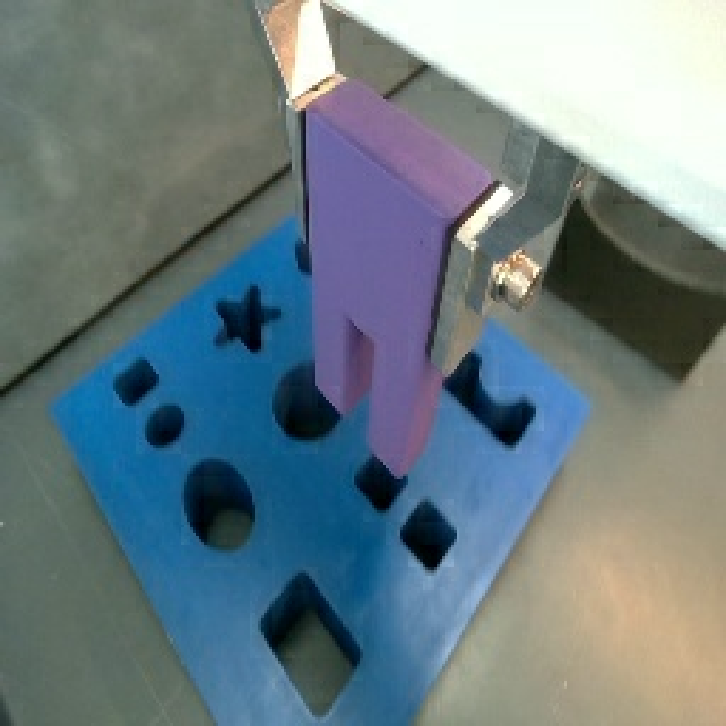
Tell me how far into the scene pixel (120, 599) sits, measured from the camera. That's 25.2 centimeters.
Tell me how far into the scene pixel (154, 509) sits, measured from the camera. That's 22.7 centimeters.
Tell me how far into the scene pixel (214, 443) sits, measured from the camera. That's 24.5 centimeters.
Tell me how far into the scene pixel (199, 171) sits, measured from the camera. That's 39.3 centimeters.
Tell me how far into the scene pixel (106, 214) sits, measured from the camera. That's 35.1 centimeters.
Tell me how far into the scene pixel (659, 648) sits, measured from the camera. That's 24.6 centimeters.
